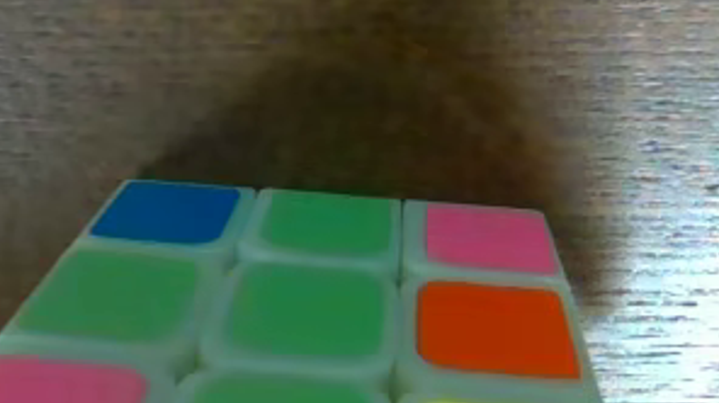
- Could you figure out which of the spot at (251, 209) and the spot at (370, 362) is farther away?
- The spot at (251, 209) is more distant.
- how far the spot at (615, 76) from the spot at (453, 66)
- That's roughly 2.0 cm.
- Check if the spot at (462, 392) is closer to camera than the spot at (615, 76).
- Yes.
